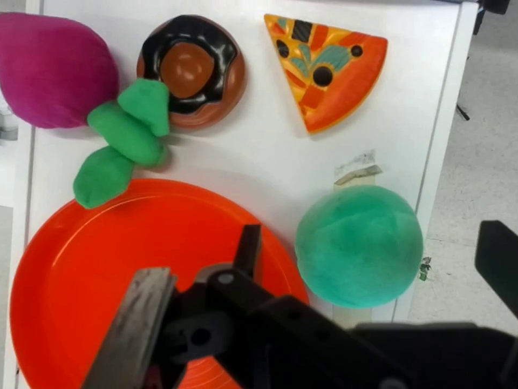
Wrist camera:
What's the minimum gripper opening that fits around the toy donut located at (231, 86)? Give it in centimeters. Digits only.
4

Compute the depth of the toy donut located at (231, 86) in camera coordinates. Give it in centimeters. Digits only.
22

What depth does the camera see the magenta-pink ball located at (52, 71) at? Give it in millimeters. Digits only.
198

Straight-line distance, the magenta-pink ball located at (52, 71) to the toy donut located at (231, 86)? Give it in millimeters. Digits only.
88

